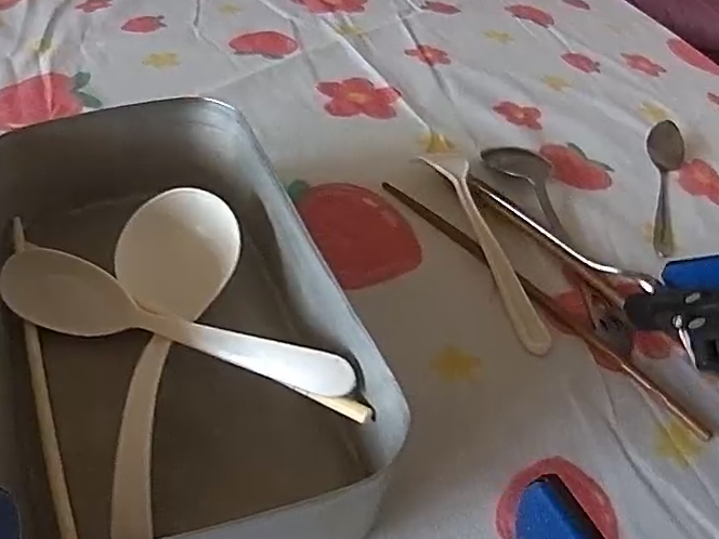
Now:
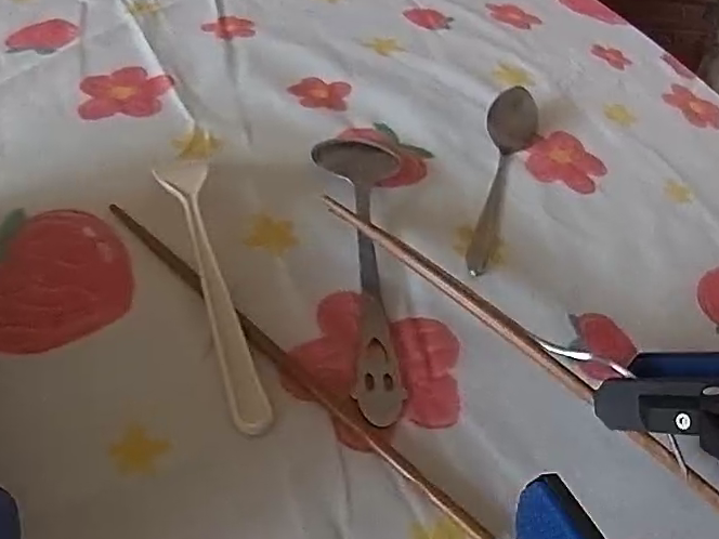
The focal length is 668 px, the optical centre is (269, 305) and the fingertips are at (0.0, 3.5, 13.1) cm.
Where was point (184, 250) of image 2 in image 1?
[458, 221]
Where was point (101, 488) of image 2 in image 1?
[434, 391]
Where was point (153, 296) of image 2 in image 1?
[436, 253]
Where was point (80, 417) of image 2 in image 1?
[403, 338]
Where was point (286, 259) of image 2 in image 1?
[531, 234]
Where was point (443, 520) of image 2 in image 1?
[674, 419]
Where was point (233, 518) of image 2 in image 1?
[535, 414]
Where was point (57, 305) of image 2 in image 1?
[359, 255]
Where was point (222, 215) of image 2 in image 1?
[478, 198]
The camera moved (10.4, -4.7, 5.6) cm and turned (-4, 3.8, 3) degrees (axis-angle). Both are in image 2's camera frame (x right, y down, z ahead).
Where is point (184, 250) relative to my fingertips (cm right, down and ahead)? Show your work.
Match in image 1: (458, 221)
Lens distortion: small
With the camera's turn undone = (458, 221) rotated by (4, -3.8, -3) degrees = (407, 166)
Disparity in x = 407 - 184 = 223 px
Pixels from centre = 407 - 269 = 138 px
Depth = (focal length * move right - pixels from centre * move ahead) / disparity = (668 * 10.4 - 138 * 5.6) / 223 = (6947.2 - 772.8) / 223 = 6174.4 / 223 = 27.7 cm
Right of the camera = (x - centre x) * depth / focal length = (184 - 269) * 27.7 / 668 = -3.5 cm
Down from the camera = (y - centre y) * depth / focal length = (250 - 305) * 27.7 / 668 = -2.3 cm
Offset = (right, down, depth) - fingertips = (-3.5, -2.3, 27.7) - (0.0, 3.5, 13.1) = (-3.5, -5.8, 14.6) cm
Would closing now pinch that exact spot? no
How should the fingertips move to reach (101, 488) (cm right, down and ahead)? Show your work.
Match in image 1: (434, 391)
Lens distortion: small
With the camera's turn undone = (434, 391) rotated by (4, -3.8, -3) degrees = (390, 336)
Disparity in x = 390 - 101 = 289 px
Pixels from centre = 390 - 269 = 121 px
Depth = (focal length * move right - pixels from centre * move ahead) / disparity = (668 * 10.4 - 121 * 5.6) / 289 = (6947.2 - 677.6) / 289 = 6269.6 / 289 = 21.7 cm
Right of the camera ~ -5.8 cm
Down from the camera ~ 6.3 cm
Offset = (right, down, depth) - fingertips = (-5.8, 6.3, 21.7) - (0.0, 3.5, 13.1) = (-5.8, 2.8, 8.6) cm
Would closing now pinch that exact spot? no
